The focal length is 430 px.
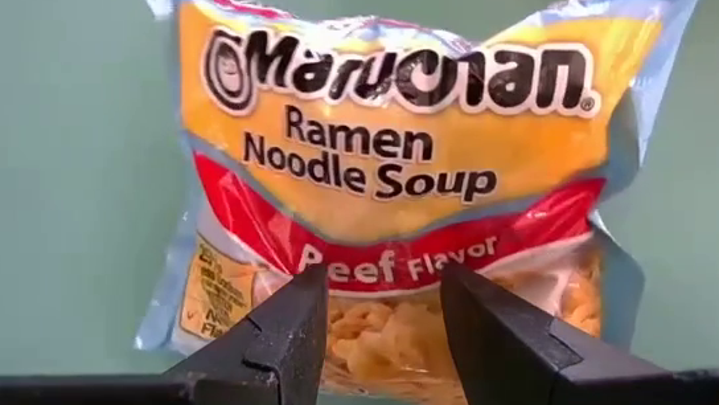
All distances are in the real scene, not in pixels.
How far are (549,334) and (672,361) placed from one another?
0.250 feet

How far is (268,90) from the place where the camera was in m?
0.100

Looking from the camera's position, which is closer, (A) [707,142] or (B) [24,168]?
(A) [707,142]

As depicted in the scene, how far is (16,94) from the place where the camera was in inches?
8.59

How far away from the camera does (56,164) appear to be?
19.5cm

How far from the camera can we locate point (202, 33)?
0.106 m

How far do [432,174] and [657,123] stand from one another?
0.096m

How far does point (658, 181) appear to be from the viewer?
135mm

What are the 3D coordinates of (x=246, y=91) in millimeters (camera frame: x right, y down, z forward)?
(-27, -26, 102)

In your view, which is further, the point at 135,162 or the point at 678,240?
the point at 135,162

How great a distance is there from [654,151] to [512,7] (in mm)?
77

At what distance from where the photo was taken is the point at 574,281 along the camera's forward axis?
0.103m

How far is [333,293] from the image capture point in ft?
0.360

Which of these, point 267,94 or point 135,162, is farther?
point 135,162

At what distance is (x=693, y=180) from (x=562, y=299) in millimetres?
70

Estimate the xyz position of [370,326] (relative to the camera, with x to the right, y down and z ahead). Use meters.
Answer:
(0.003, 0.031, 0.108)

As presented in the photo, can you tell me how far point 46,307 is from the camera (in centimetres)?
16.8

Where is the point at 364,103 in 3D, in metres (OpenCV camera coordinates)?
(0.001, -0.021, 0.094)

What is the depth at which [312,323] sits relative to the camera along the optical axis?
0.079 m

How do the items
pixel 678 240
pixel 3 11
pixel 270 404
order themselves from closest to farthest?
pixel 270 404, pixel 678 240, pixel 3 11

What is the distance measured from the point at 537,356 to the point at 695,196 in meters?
0.104

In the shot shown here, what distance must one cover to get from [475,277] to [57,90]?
0.222 meters

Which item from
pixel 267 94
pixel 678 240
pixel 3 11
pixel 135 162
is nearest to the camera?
pixel 267 94
